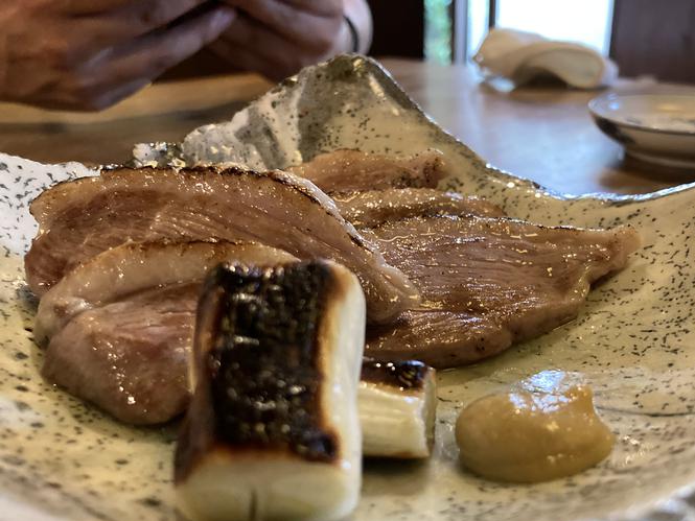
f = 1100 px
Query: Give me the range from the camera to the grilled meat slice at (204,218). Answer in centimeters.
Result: 20.6
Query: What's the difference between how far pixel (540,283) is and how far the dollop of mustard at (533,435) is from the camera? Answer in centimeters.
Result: 5.2
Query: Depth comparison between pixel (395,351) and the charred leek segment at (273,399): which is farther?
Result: pixel (395,351)
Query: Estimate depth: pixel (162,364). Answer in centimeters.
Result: 18.6
